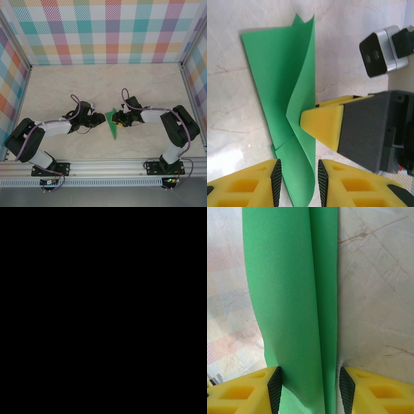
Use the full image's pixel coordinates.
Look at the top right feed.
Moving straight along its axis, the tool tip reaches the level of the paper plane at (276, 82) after 7.4 cm.
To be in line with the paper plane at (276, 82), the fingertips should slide 1.9 cm left.
